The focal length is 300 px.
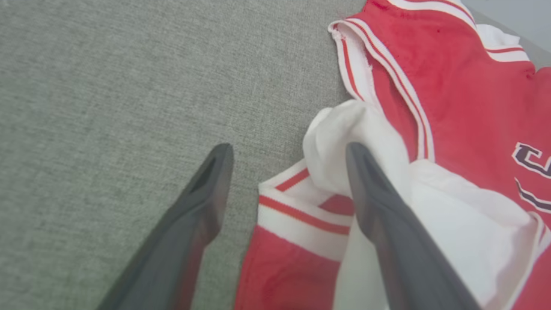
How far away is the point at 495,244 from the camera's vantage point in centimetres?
12.5

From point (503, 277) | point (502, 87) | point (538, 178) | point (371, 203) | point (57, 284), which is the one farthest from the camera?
point (502, 87)

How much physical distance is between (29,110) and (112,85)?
31 mm

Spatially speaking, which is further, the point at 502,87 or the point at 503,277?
the point at 502,87

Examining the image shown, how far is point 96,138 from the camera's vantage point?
122 millimetres

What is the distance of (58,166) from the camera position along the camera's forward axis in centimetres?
11.4

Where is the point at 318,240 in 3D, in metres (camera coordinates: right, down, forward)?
(0.018, 0.036, 0.127)

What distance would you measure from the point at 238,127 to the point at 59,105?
0.073 m

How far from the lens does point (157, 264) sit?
0.219 feet

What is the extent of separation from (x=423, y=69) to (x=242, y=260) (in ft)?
0.551

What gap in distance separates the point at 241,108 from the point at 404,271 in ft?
0.350

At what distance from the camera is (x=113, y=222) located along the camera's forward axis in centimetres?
11.2

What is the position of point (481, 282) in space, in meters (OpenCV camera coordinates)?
(0.087, 0.054, 0.119)

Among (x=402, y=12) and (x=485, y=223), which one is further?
(x=402, y=12)

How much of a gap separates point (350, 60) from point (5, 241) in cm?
18.1

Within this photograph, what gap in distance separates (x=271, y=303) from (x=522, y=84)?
260 millimetres

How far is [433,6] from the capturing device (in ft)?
0.684

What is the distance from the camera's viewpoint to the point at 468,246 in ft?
0.399

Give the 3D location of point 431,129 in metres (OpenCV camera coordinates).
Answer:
(0.096, -0.016, 0.174)

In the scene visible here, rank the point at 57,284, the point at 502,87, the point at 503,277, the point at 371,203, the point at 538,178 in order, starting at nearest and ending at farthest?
the point at 371,203 < the point at 57,284 < the point at 503,277 < the point at 538,178 < the point at 502,87

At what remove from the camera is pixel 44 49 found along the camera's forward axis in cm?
13.2

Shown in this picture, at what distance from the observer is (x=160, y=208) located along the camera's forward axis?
0.118 meters

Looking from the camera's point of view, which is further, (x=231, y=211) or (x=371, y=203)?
(x=231, y=211)
